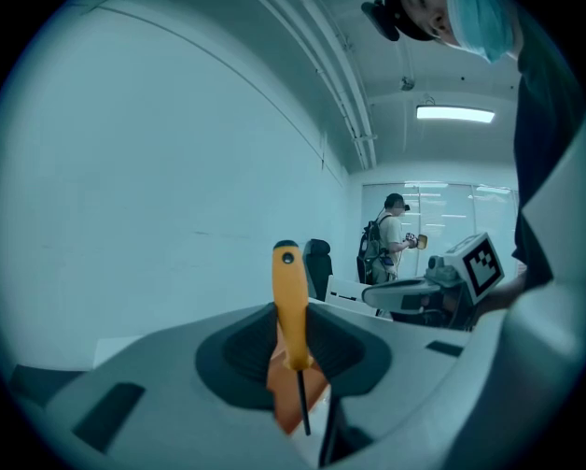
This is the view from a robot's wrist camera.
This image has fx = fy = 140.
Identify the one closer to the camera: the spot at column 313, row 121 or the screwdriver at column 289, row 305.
screwdriver at column 289, row 305

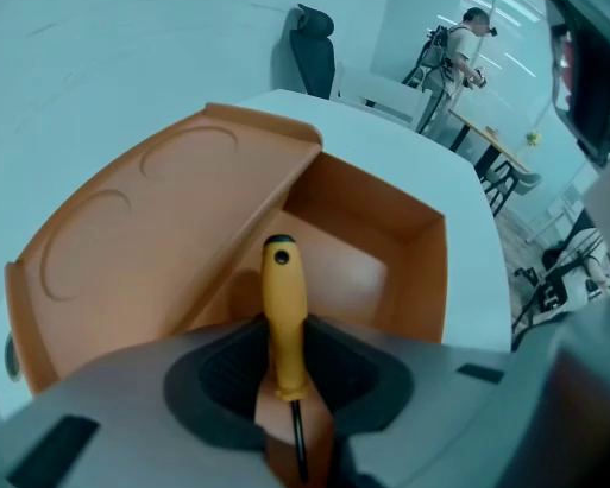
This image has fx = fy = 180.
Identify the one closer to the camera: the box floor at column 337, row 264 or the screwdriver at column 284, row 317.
screwdriver

